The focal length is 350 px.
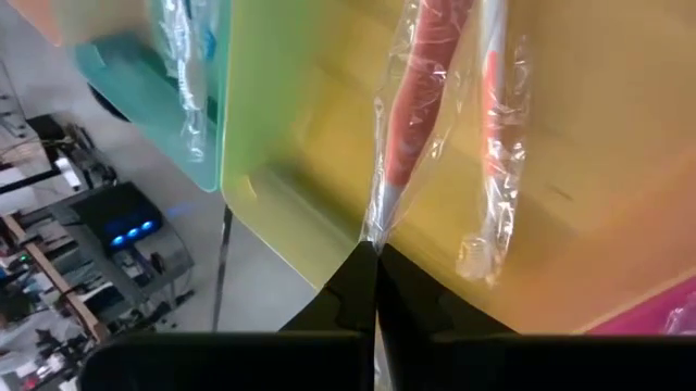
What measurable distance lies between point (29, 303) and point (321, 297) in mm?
3517

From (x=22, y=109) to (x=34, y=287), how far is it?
6.598 ft

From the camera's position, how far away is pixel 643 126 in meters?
0.134

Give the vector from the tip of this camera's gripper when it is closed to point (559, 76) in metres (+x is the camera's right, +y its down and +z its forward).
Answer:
(0.075, -0.069, 0.034)

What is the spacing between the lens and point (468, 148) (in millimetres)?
179

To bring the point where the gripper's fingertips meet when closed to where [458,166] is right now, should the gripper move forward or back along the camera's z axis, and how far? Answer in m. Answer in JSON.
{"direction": "forward", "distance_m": 0.078}

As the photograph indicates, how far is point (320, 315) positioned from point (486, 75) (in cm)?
13.0

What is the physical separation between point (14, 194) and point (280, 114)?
4287 mm

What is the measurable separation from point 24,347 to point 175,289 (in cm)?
102.7

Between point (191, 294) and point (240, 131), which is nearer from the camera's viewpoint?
point (240, 131)

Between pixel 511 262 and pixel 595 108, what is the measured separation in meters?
0.090

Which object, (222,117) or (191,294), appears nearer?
(222,117)

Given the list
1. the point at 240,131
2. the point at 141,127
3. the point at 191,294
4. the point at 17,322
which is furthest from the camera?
the point at 191,294

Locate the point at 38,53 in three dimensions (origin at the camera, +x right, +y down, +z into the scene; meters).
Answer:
(-2.539, -1.181, 2.838)

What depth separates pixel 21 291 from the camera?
101.29 inches

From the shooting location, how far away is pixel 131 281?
8.520 ft

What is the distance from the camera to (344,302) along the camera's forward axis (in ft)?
0.218

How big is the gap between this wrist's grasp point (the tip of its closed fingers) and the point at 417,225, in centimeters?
11.7

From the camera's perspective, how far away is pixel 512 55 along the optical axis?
0.145 meters

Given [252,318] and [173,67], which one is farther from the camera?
[252,318]

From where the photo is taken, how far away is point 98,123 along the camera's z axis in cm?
278.2

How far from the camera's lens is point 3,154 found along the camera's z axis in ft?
10.872

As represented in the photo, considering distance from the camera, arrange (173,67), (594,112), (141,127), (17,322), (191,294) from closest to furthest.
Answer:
(594,112) < (141,127) < (173,67) < (17,322) < (191,294)

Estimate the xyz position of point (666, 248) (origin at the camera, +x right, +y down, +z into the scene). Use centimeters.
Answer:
(13.3, 2.1, 14.7)

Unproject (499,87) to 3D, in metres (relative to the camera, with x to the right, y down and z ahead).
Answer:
(0.063, -0.047, 0.149)

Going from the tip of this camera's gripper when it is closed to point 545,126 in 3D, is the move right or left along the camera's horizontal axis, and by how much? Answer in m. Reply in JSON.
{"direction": "right", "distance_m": 0.076}

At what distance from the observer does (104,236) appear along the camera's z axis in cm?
258.4
